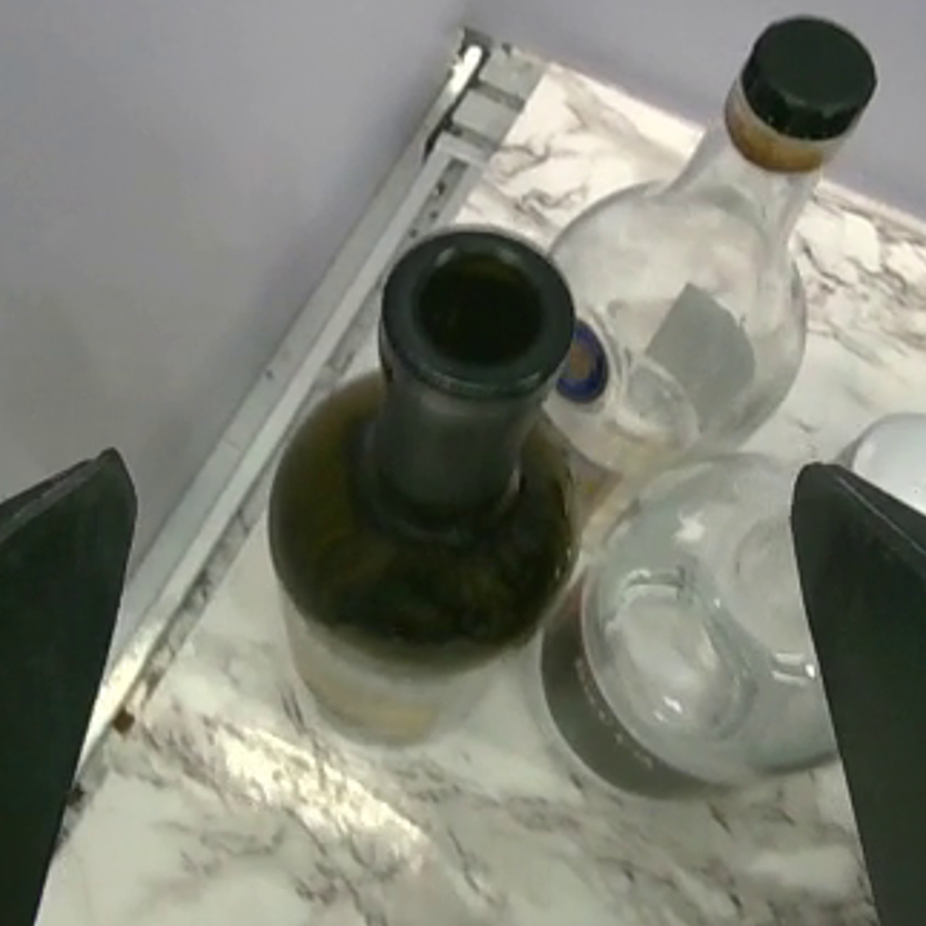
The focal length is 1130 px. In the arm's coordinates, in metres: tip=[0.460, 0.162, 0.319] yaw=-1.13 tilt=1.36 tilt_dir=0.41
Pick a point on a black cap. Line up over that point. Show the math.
Black cap: pixel (812, 75)
Spot straight below the gripper: (399, 672)
Offset right in the picture ≈ 0.080 m
Offset up in the picture ≈ 0.115 m
Picture right, in the arm's axes = (cos(yaw), sin(yaw)) = (cos(-1.13), sin(-1.13)) = (0.427, -0.904)
Picture up, in the arm's axes = (-sin(yaw), cos(yaw)) = (0.904, 0.427)
Move = offset right · picture right + offset up · picture up = 0.080 · (0.427, -0.904) + 0.115 · (0.904, 0.427) = (0.138, -0.023) m
New position = tip + move = (0.460, 0.162) + (0.138, -0.023) = (0.598, 0.139) m
Distance to move = √(0.138² + (-0.023)²) = 0.140 m
Already lined up (within 0.02 m)? 0.140 ≥ 0.02, so no
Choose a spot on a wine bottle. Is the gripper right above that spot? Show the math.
Wine bottle: pixel (419, 569)
Spot straight below the gripper: (399, 672)
Offset right in the picture ≈ 0.001 m
Offset up in the picture ≈ 0.017 m
Picture right, in the arm's axes = (cos(yaw), sin(yaw)) = (cos(-1.13), sin(-1.13)) = (0.427, -0.904)
Picture up, in the arm's axes = (-sin(yaw), cos(yaw)) = (0.904, 0.427)
Move = offset right · picture right + offset up · picture up = 0.001 · (0.427, -0.904) + 0.017 · (0.904, 0.427) = (0.016, 0.006) m
New position = tip + move = (0.460, 0.162) + (0.016, 0.006) = (0.476, 0.168) m
Distance to move = √(0.016² + 0.006²) = 0.017 m
Lined up (within 0.02 m)? 0.017 < 0.02, so yes
